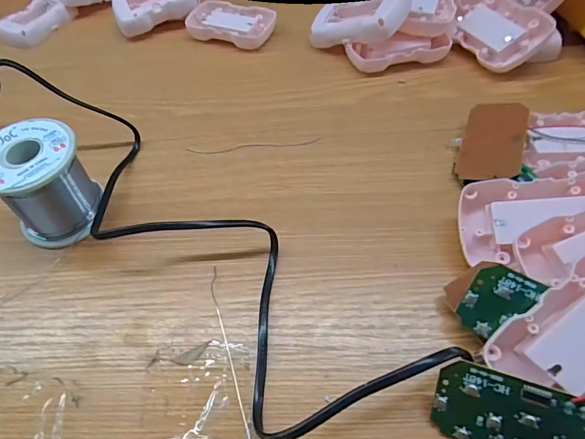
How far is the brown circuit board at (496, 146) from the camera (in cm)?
28.2
